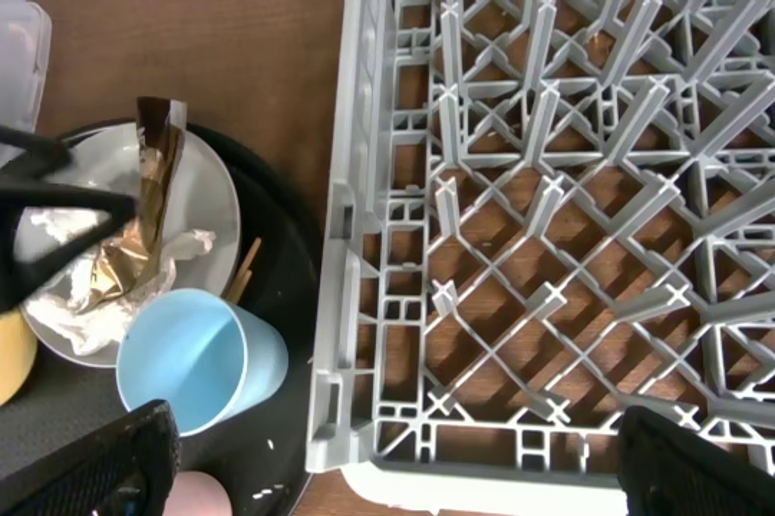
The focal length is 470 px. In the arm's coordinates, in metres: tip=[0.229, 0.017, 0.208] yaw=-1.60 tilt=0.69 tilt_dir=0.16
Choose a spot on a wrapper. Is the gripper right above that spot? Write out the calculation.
Wrapper: at (152, 187)
Spot straight below the gripper: (445, 391)
Error right in the picture ≈ -0.192 m
Error up in the picture ≈ 0.132 m
Picture right, in the arm's axes = (cos(yaw), sin(yaw)) = (cos(-1.60), sin(-1.60)) = (-0.029, -1.000)
Picture up, in the arm's axes = (-sin(yaw), cos(yaw)) = (1.000, -0.029)
Move = error right * picture right + error up * picture up = -0.192 * (-0.029, -1.000) + 0.132 * (1.000, -0.029) = (0.138, 0.188) m
Goal = tip + move = (0.229, 0.017) + (0.138, 0.188) = (0.367, 0.205) m
Distance to move = sqrt(0.138^2 + 0.188^2) = 0.233 m
Lined up (within 0.02 m)? 0.233 >= 0.02, so no
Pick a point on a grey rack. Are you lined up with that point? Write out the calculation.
Grey rack: at (586, 215)
Spot straight below the gripper: (445, 391)
Error right in the picture ≈ 0.097 m
Error up in the picture ≈ 0.114 m
Picture right, in the arm's axes = (cos(yaw), sin(yaw)) = (cos(-1.60), sin(-1.60)) = (-0.029, -1.000)
Picture up, in the arm's axes = (-sin(yaw), cos(yaw)) = (1.000, -0.029)
Move = error right * picture right + error up * picture up = 0.097 * (-0.029, -1.000) + 0.114 * (1.000, -0.029) = (0.111, -0.100) m
Goal = tip + move = (0.229, 0.017) + (0.111, -0.100) = (0.340, -0.083) m
Distance to move = sqrt(0.111^2 + (-0.100)^2) = 0.149 m
Lined up (within 0.02 m)? 0.149 >= 0.02, so no
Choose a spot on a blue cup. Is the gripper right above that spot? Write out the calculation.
Blue cup: at (191, 359)
Spot straight below the gripper: (445, 391)
Error right in the picture ≈ -0.154 m
Error up in the picture ≈ 0.019 m
Picture right, in the arm's axes = (cos(yaw), sin(yaw)) = (cos(-1.60), sin(-1.60)) = (-0.029, -1.000)
Picture up, in the arm's axes = (-sin(yaw), cos(yaw)) = (1.000, -0.029)
Move = error right * picture right + error up * picture up = -0.154 * (-0.029, -1.000) + 0.019 * (1.000, -0.029) = (0.023, 0.153) m
Goal = tip + move = (0.229, 0.017) + (0.023, 0.153) = (0.252, 0.170) m
Distance to move = sqrt(0.023^2 + 0.153^2) = 0.155 m
Lined up (within 0.02 m)? 0.155 >= 0.02, so no
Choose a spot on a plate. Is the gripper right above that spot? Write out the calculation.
Plate: at (213, 215)
Spot straight below the gripper: (445, 391)
Error right in the picture ≈ -0.171 m
Error up in the picture ≈ 0.125 m
Picture right, in the arm's axes = (cos(yaw), sin(yaw)) = (cos(-1.60), sin(-1.60)) = (-0.029, -1.000)
Picture up, in the arm's axes = (-sin(yaw), cos(yaw)) = (1.000, -0.029)
Move = error right * picture right + error up * picture up = -0.171 * (-0.029, -1.000) + 0.125 * (1.000, -0.029) = (0.130, 0.167) m
Goal = tip + move = (0.229, 0.017) + (0.130, 0.167) = (0.359, 0.184) m
Distance to move = sqrt(0.130^2 + 0.167^2) = 0.212 m
Lined up (within 0.02 m)? 0.212 >= 0.02, so no
